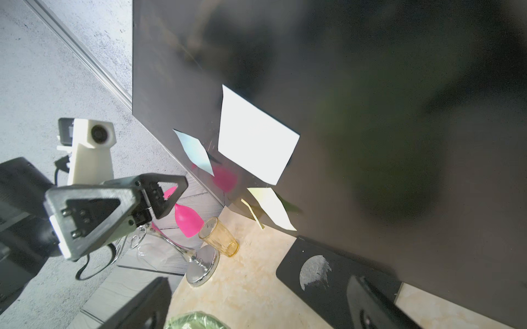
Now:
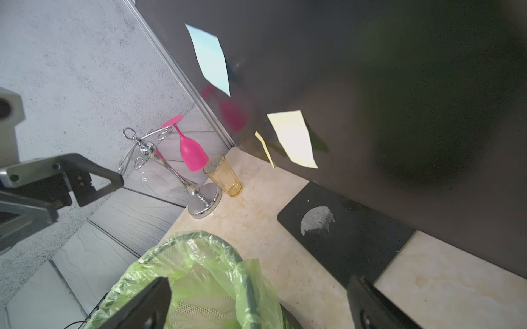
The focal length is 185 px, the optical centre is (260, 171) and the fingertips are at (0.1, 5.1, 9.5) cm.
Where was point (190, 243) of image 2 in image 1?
[186, 327]
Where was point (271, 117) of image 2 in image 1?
[250, 190]
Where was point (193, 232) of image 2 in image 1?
[189, 315]
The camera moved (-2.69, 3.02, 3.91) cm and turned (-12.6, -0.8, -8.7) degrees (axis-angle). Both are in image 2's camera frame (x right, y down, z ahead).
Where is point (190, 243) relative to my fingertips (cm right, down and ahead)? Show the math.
Same point in image 1: (186, 327)
Lens distortion: small, but non-square pixels can throw off triangulation
Estimated depth ≈ 23.7 cm
Right of the camera ≈ -9.0 cm
Down from the camera ≈ 8.5 cm
From the fingertips = (right, down, depth) - fingertips = (-9.0, 8.5, 23.7) - (0.1, 5.1, 9.5) = (-9.1, 3.4, 14.2) cm
If I closed now, would that point be between the fingertips? no
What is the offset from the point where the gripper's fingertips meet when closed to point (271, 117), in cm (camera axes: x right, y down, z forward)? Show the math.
Same point in image 1: (250, 190)
Lens distortion: small, but non-square pixels can throw off triangulation
Estimated depth ≈ 26.5 cm
Right of the camera ≈ 1.5 cm
Down from the camera ≈ -7.3 cm
From the fingertips = (right, down, depth) - fingertips = (1.5, -7.3, 26.5) - (0.1, 5.1, 9.5) = (1.4, -12.4, 17.0) cm
If I closed now, would that point be between the fingertips? no
